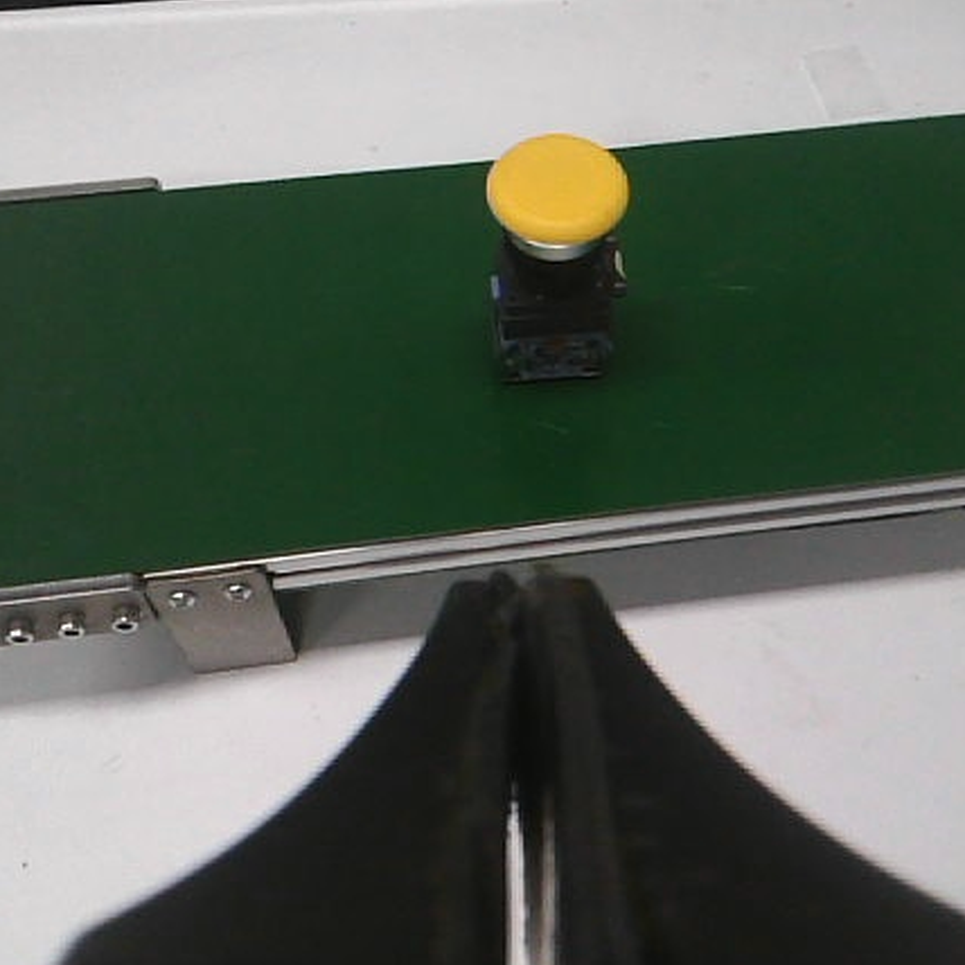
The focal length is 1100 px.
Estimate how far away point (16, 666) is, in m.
0.368
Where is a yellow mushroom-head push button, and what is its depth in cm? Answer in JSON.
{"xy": [555, 188], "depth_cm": 28.3}
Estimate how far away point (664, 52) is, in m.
0.541
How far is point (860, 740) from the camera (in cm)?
35.6
